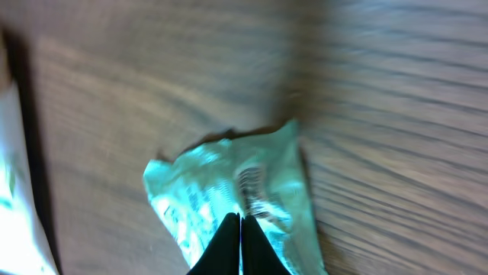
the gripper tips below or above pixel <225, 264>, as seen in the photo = Above.
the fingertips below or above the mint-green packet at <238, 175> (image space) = Below.
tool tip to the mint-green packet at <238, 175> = 2.8 cm.
